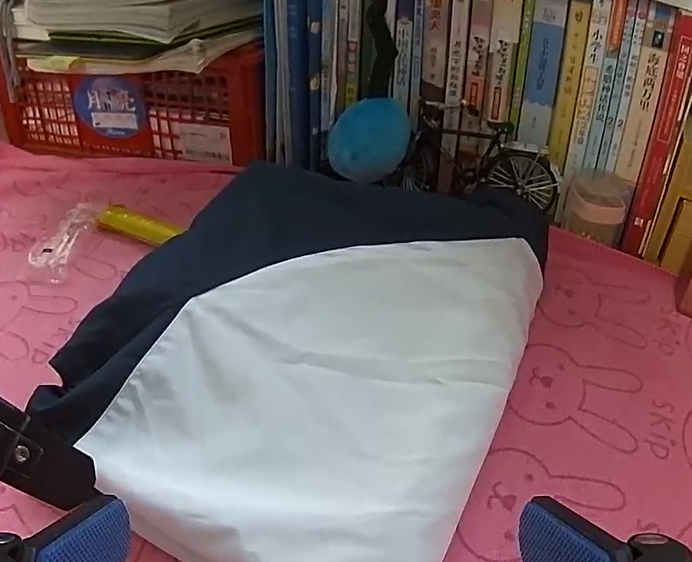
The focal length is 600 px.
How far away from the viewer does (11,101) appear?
60.9 cm

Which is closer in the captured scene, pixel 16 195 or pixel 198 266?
pixel 198 266

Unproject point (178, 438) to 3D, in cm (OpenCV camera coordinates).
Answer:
(-8.4, 7.8, 29.1)

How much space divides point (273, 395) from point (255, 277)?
0.074 metres

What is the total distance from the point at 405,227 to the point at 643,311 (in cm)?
21.6

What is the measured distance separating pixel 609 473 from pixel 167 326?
0.273 meters

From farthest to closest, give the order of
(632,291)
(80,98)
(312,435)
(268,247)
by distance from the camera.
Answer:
1. (80,98)
2. (632,291)
3. (268,247)
4. (312,435)

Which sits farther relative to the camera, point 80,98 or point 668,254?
point 80,98

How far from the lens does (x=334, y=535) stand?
246 mm

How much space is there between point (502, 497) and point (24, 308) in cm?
36.9

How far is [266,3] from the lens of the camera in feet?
1.570

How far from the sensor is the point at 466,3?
0.464 meters

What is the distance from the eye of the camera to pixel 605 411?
1.216 feet

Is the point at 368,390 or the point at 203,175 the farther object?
the point at 203,175

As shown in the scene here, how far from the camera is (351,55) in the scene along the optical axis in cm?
50.4

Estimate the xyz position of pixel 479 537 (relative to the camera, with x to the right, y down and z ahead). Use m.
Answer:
(0.072, 0.134, 0.297)

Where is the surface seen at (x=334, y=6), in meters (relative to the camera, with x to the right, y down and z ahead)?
(-0.008, -0.232, 0.477)

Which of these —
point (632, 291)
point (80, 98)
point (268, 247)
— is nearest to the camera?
point (268, 247)

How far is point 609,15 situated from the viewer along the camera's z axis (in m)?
0.427

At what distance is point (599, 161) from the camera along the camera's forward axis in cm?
50.0

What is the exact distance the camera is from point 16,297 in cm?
43.8

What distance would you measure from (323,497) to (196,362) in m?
0.100

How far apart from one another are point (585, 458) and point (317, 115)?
367mm
